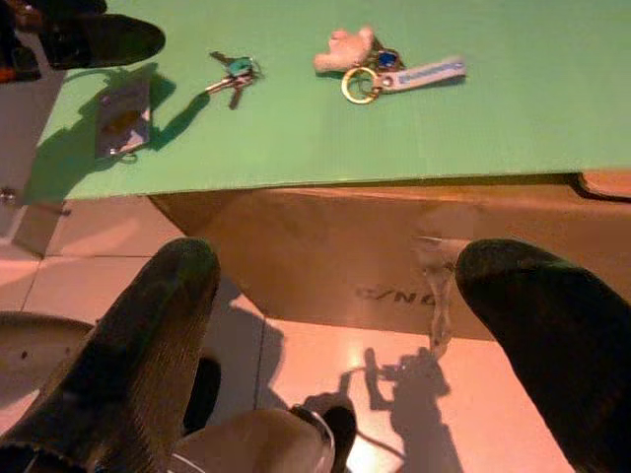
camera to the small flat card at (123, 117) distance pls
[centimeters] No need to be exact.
33 centimeters.
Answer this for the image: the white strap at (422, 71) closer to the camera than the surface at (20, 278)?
Yep.
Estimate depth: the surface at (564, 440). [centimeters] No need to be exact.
7 centimeters.
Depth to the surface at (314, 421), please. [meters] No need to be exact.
0.37 meters.
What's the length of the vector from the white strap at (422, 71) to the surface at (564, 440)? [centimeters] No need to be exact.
28 centimeters.
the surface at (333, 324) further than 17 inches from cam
Yep.
